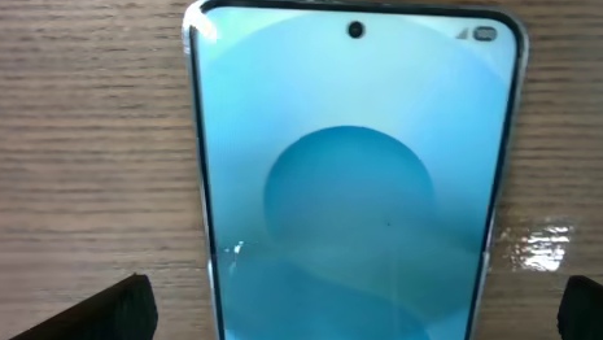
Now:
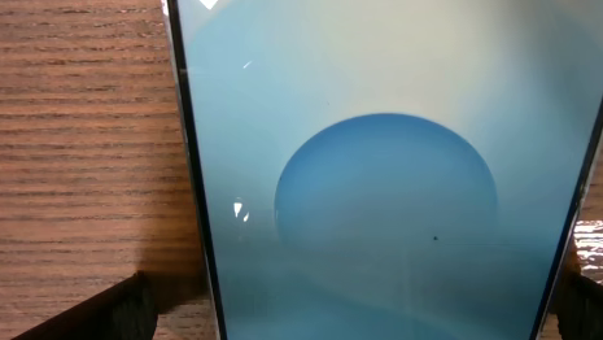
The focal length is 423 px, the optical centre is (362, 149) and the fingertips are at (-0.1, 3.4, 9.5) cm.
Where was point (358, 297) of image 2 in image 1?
[330, 277]
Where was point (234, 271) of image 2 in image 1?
[231, 255]
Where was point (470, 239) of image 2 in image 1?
[418, 227]
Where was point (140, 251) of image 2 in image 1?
[154, 239]
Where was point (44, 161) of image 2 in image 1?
[83, 164]
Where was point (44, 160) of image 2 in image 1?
[83, 163]
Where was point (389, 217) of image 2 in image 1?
[353, 208]
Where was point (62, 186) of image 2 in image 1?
[95, 184]
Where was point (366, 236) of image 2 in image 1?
[335, 224]
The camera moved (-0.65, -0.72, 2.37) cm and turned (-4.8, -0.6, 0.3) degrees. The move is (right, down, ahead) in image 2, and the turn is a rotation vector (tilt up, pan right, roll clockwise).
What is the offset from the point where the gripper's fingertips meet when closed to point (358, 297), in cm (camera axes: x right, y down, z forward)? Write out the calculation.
Match in image 1: (330, 277)
Lens distortion: small
With the camera's turn undone = (330, 277) rotated by (4.8, 0.6, -0.3) degrees = (336, 239)
Parallax in y = 239 - 297 = -58 px
Pixels from centre = 239 - 149 = 90 px
Depth = (focal length * move down - pixels from centre * move ahead) / parallax = (423 * (-0.72) - 90 * 2.37) / (-58) = (-304.56 - 213.3) / (-58) = -517.86 / (-58) = 8.9 cm
Right of the camera = (x - centre x) * depth / focal length = (358 - 362) * 8.9 / 423 = -0.1 cm
Down from the camera = (y - centre y) * depth / focal length = (297 - 149) * 8.9 / 423 = 3.1 cm
From the fingertips = (right, down, depth) - fingertips = (-0.1, 3.1, 8.9) - (-0.1, 3.4, 9.5) = (0.0, -0.3, -0.6) cm
Is that point where the fingertips would close? yes
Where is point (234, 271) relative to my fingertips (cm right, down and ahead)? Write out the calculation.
Match in image 1: (231, 255)
Lens distortion: small
With the camera's turn undone = (231, 255) rotated by (4.8, 0.6, -0.3) degrees = (238, 218)
Parallax in y = 218 - 271 = -53 px
Pixels from centre = 218 - 149 = 69 px
Depth = (focal length * move down - pixels from centre * move ahead) / parallax = (423 * (-0.72) - 69 * 2.37) / (-53) = (-304.56 - 163.53) / (-53) = -468.09 / (-53) = 8.8 cm
Right of the camera = (x - centre x) * depth / focal length = (234 - 362) * 8.8 / 423 = -2.7 cm
Down from the camera = (y - centre y) * depth / focal length = (271 - 149) * 8.8 / 423 = 2.5 cm
From the fingertips = (right, down, depth) - fingertips = (-2.7, 2.5, 8.8) - (-0.1, 3.4, 9.5) = (-2.6, -0.9, -0.7) cm
Is that point where the fingertips would close? maybe
